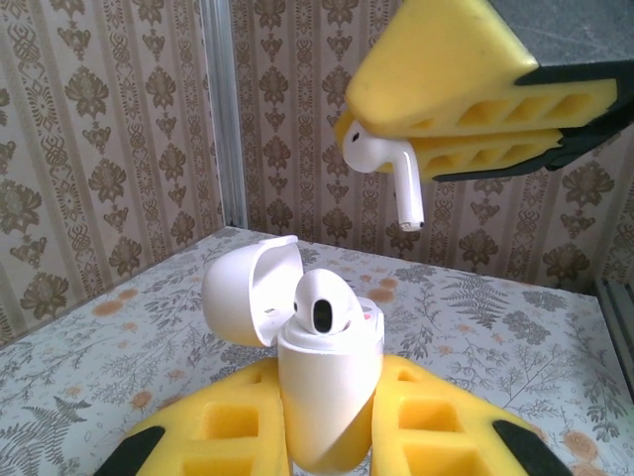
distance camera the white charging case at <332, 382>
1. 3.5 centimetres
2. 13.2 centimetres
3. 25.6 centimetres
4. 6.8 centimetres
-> 4
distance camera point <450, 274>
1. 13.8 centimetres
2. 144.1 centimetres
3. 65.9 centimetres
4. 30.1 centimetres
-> 3
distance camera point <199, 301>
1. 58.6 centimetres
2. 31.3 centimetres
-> 1
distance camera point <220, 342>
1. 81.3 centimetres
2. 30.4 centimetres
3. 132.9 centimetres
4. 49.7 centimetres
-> 4
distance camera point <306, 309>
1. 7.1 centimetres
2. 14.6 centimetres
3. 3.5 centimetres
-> 1
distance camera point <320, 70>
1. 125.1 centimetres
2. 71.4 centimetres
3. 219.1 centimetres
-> 2
